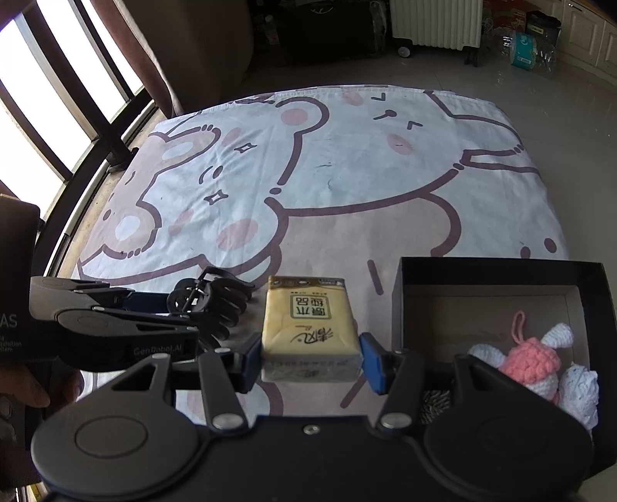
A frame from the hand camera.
Would you say the point at (345, 45) or the point at (426, 164) is farther from the camera?
Answer:
The point at (345, 45)
please estimate depth for the point at (359, 126)
Use metres.
Answer:
0.377 m
camera to the point at (338, 135) distance pls
Use metres.
Answer:
0.375 m
Distance of the point at (351, 80) from the lens, in metres?
Answer:
0.778 m
